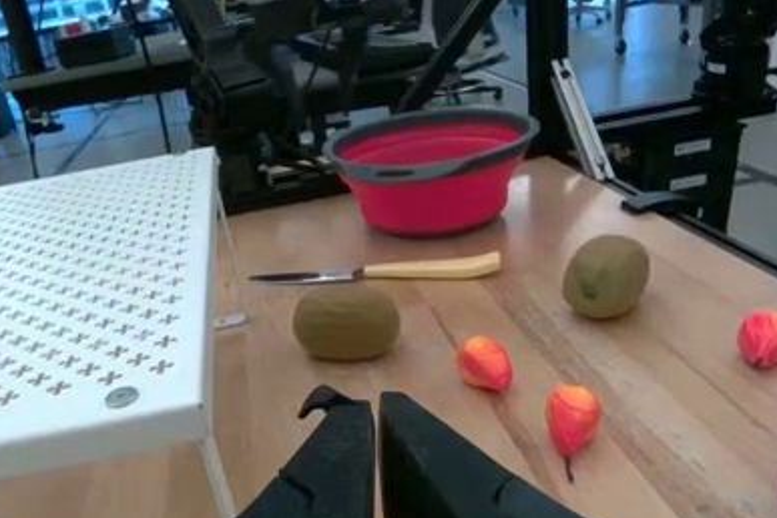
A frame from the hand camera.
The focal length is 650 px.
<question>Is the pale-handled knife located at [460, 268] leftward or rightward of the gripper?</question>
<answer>Right.</answer>
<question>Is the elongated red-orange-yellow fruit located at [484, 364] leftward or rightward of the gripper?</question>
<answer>Right.</answer>
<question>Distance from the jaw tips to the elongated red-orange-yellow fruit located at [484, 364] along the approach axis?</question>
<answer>About 24.7 cm.</answer>
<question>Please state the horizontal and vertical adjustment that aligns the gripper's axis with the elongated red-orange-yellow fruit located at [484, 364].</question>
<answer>9.2 cm to the right, then 10.8 cm down.</answer>
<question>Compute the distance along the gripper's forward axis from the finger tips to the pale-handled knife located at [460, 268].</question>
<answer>About 40.0 cm.</answer>
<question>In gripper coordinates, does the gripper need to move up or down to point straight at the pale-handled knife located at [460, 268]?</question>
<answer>Down.</answer>
